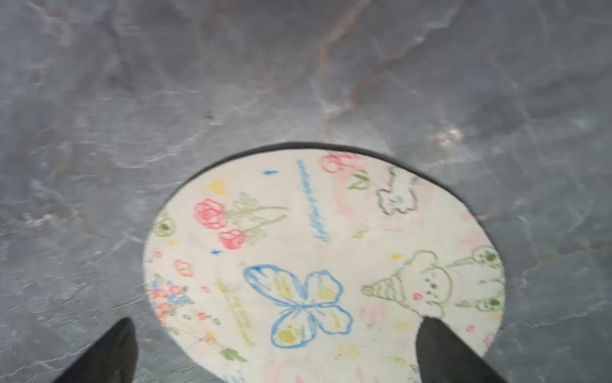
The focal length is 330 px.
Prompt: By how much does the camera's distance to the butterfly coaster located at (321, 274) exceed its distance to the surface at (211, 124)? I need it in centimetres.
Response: 3.2 centimetres

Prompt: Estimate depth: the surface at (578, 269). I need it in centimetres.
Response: 15.7 centimetres

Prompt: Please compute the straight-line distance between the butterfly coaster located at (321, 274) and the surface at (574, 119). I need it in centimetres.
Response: 11.5 centimetres

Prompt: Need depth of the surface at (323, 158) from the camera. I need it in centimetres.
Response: 13.8 centimetres

